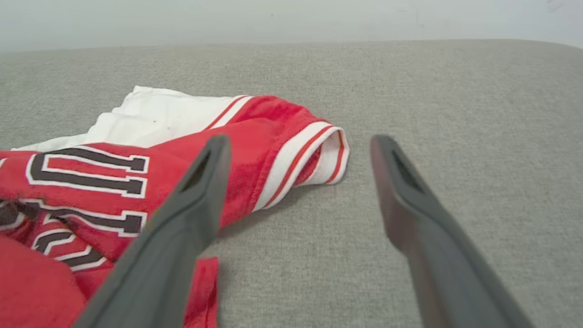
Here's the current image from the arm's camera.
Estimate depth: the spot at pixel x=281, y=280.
Around 0.200 meters.
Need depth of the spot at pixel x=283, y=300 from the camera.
About 0.193 meters from the camera.
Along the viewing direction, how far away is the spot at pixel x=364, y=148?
Approximately 0.262 meters.
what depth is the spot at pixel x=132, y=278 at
I'd say 0.065 meters.
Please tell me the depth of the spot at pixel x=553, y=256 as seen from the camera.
0.202 meters or so.
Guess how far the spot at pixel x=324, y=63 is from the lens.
The camera is 0.360 meters from the spot at pixel x=324, y=63.
